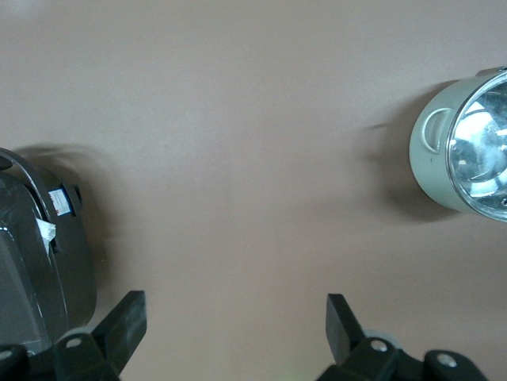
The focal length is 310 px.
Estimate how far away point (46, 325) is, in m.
0.468
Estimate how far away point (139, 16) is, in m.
0.565
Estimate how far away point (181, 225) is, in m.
0.623
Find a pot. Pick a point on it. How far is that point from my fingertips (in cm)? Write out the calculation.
Where the fingertips would meet: pixel (236, 310), depth ≈ 16.4 cm
Pot: pixel (431, 155), depth ≈ 51.6 cm
Ahead = object depth - fingertip depth = 51.6 - 16.4 = 35.2 cm
Right of the fingertips ≈ 30.7 cm
Down from the fingertips ≈ -12.8 cm
Total distance = sqrt(ahead^2 + right^2 + down^2) = sqrt(35.2^2 + 30.7^2 + (-12.8)^2) = 48.4 cm
